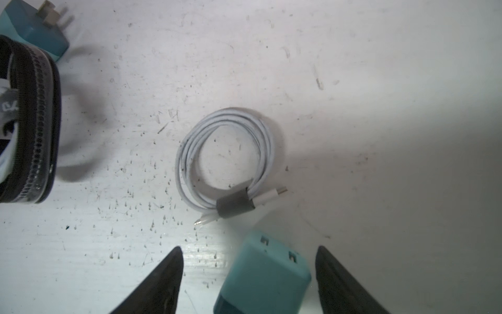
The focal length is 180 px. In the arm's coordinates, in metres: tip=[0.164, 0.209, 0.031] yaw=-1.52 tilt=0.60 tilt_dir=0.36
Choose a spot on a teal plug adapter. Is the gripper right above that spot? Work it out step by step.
Teal plug adapter: pixel (263, 277)
Spot straight below the gripper: (250, 255)
Gap right in the image ≈ 0.008 m
Gap up in the image ≈ -0.009 m
Image right, in the arm's axes = (cos(yaw), sin(yaw)) = (cos(-1.52), sin(-1.52)) = (0.051, -0.999)
Image up, in the arm's axes = (-sin(yaw), cos(yaw)) = (0.999, 0.051)
Move = gap right × image right + gap up × image up = 0.008 × (0.051, -0.999) + (-0.009) × (0.999, 0.051) = (-0.009, -0.008) m
Target = tip + move = (0.164, 0.209) + (-0.009, -0.008) = (0.155, 0.201) m
Length of the move = √((-0.009)² + (-0.008)²) = 0.012 m
Lined up (within 0.02 m)? 0.012 < 0.02, so yes
